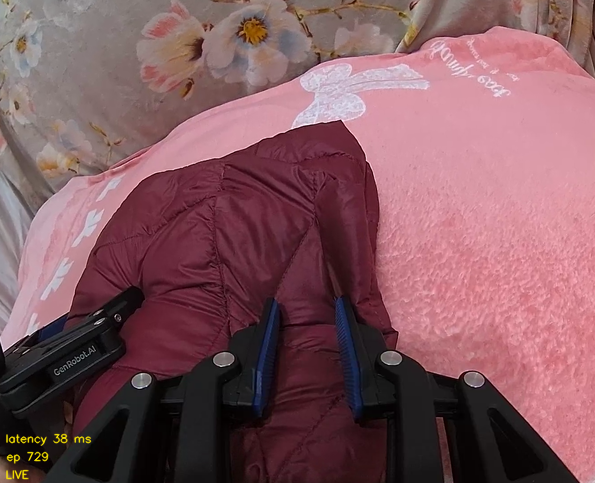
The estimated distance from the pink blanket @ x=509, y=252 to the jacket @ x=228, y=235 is 154 mm.
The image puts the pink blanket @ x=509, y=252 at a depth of 121 mm.
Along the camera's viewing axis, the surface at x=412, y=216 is 172 mm out.
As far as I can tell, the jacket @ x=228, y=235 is 139 mm from the camera.
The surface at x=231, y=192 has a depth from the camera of 157 mm.
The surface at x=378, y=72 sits 416 mm from the camera.
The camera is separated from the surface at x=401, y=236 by 164 mm.
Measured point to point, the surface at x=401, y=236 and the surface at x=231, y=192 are 106 mm apart.
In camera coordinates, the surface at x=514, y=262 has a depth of 116 mm.
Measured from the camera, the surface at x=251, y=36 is 441 mm away.
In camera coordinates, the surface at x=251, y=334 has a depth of 93 mm.
